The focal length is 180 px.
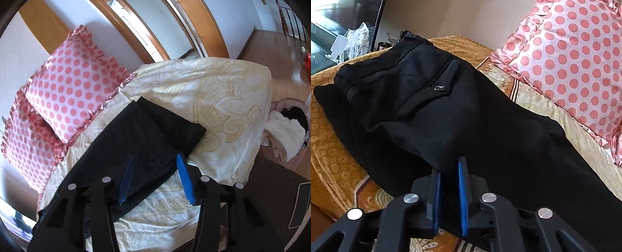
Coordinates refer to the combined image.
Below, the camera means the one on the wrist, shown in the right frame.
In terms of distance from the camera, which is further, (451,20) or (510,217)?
(451,20)

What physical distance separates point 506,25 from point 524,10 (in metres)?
0.085

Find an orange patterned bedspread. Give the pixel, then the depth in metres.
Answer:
(311, 132), 0.129 metres

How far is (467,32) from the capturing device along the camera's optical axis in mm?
611

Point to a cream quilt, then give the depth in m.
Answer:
(549,108), 0.434 m

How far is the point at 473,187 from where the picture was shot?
0.092 metres

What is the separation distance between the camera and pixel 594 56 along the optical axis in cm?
40.2

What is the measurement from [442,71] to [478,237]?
0.581 ft

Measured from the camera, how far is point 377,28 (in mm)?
545

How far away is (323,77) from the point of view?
17.8cm

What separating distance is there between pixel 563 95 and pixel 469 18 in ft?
1.377

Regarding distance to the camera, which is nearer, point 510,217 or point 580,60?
point 510,217

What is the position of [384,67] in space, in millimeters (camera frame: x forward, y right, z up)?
(194, -97, 70)

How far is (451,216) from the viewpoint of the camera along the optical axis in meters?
0.107

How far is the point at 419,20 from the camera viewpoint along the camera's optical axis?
64.2 cm

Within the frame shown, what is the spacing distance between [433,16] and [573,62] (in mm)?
534

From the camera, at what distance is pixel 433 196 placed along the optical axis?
0.083 meters

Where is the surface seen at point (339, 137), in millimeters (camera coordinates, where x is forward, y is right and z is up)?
(137, -115, -12)

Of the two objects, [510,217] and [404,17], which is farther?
[404,17]
